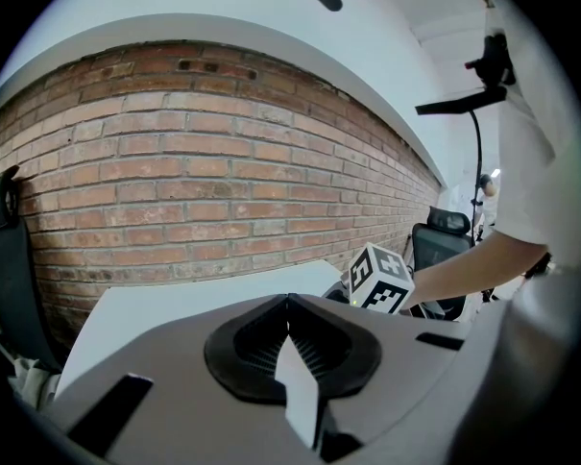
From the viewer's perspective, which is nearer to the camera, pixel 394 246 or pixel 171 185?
pixel 171 185

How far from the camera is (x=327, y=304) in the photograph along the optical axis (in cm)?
8.9

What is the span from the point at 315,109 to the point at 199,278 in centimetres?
68.4

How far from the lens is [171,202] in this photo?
12.11 inches

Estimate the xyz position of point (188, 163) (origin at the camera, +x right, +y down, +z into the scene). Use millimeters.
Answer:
(-258, -174, 300)

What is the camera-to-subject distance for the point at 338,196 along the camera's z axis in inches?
22.60

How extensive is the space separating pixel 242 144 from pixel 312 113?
272 mm

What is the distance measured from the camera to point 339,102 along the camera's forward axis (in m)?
0.436

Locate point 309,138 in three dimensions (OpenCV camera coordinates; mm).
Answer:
(66, -316, 435)

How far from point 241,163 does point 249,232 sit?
0.203 meters

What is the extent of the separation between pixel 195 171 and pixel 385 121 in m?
0.847

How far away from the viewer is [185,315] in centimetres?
27.8

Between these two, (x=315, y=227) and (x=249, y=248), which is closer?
(x=249, y=248)

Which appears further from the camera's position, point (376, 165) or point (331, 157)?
point (376, 165)

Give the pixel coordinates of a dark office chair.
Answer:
[445, 237]

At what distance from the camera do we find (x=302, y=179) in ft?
1.540

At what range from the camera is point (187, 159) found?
0.295 metres

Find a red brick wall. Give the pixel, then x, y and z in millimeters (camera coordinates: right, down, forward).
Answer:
(174, 177), at (-294, -139, 293)

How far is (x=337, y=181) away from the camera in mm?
547
